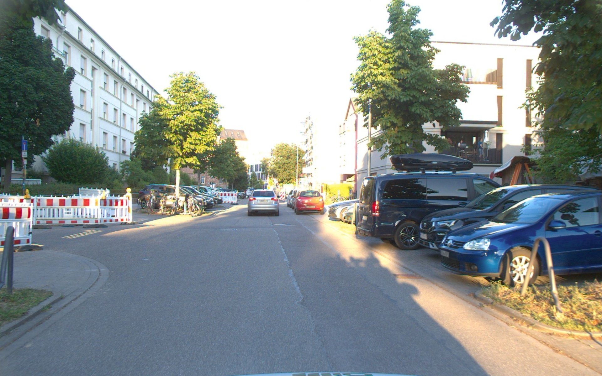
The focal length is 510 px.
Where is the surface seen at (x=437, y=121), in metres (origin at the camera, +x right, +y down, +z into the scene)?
(4.65, -2.15, 17.87)

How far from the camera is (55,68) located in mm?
26506

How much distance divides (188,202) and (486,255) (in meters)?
21.0

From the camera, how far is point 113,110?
5665 cm

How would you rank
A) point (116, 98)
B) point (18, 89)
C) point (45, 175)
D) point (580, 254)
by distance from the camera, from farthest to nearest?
point (116, 98) → point (45, 175) → point (18, 89) → point (580, 254)

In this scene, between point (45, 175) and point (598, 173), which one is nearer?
point (598, 173)

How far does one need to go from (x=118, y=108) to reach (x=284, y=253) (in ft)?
172

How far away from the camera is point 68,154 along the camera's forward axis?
35.6 m

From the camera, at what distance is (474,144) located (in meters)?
45.4

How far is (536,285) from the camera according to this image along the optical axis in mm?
7559

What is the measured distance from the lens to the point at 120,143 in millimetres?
59793

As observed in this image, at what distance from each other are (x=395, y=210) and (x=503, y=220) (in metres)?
3.83

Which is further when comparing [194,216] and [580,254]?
[194,216]

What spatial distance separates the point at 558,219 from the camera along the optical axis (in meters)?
8.32

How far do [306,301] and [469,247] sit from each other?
10.2 feet

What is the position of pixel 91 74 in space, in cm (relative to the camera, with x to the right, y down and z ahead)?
(-2088, -1027, 4920)

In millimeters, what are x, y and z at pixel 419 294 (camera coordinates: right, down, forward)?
(1744, 1612, 7791)

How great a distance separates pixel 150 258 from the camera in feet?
37.4

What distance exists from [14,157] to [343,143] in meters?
51.1

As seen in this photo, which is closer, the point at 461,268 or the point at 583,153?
the point at 461,268

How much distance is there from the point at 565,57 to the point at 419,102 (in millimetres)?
10007

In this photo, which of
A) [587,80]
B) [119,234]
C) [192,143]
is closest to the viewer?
[587,80]

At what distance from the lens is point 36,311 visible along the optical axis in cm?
618
